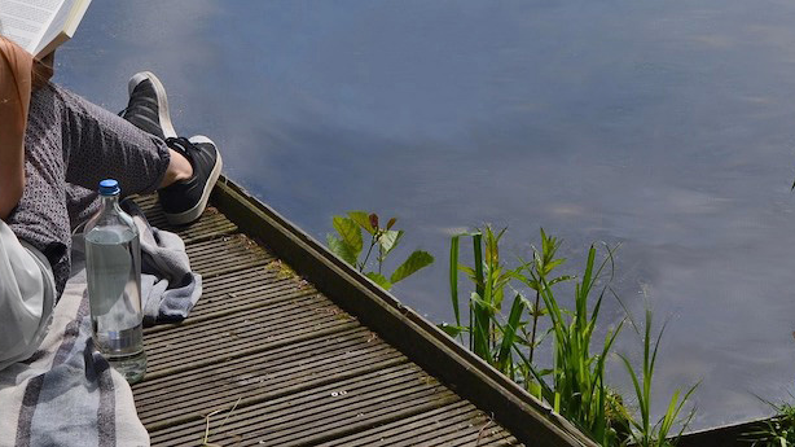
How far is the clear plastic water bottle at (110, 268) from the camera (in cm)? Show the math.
Edges: (114, 179), (124, 378)
Actual span ≈ 34.9 cm
Span in the image = √((124 − 114)² + (378 − 179)²) = 199 px
Focal length ≈ 1480 px
Depth = focal length × actual span / span in the image = 1480 × 34.9 / 199 = 259.6 cm
